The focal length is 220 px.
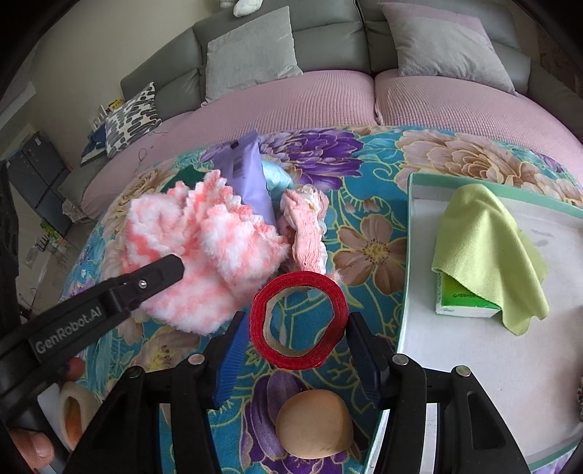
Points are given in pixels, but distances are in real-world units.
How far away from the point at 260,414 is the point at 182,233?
0.439 ft

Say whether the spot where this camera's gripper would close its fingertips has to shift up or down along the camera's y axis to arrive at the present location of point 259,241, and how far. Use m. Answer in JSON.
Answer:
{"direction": "up", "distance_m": 0.045}

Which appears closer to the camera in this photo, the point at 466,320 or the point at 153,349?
the point at 466,320

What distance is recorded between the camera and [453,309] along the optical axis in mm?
114

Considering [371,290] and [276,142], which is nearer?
[371,290]

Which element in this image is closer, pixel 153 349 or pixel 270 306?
pixel 270 306

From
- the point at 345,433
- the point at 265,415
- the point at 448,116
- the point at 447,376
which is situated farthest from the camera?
the point at 448,116

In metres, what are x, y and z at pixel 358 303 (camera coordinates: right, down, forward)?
(0.045, 0.033, 0.153)

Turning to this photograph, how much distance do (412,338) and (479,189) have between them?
118mm

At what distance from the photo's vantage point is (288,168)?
0.259 meters

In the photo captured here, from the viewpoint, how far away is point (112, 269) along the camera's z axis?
26.7 cm

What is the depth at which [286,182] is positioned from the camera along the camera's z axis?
0.184 m

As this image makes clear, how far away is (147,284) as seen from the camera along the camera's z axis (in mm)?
99

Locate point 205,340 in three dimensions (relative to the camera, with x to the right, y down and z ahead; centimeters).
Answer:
(-7.6, 7.0, 16.9)

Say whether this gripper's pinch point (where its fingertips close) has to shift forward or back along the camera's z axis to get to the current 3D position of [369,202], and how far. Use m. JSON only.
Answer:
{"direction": "forward", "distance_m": 0.069}

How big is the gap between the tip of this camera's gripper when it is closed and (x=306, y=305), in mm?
35

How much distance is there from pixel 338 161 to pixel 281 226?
14.2 centimetres

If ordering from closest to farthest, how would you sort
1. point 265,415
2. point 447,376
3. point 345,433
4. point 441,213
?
point 447,376 → point 345,433 → point 265,415 → point 441,213

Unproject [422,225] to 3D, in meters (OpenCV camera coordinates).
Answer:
(0.107, -0.027, 0.166)

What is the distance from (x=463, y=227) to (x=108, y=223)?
0.555m

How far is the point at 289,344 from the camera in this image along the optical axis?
0.152 m

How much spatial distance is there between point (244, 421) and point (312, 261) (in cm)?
12.7

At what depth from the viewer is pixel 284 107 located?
15.72 inches

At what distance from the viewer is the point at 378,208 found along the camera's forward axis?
0.193m

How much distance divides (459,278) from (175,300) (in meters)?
0.172

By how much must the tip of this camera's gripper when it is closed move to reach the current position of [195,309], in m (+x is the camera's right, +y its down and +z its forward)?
(-0.066, -0.003, 0.002)

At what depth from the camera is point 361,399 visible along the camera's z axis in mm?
119
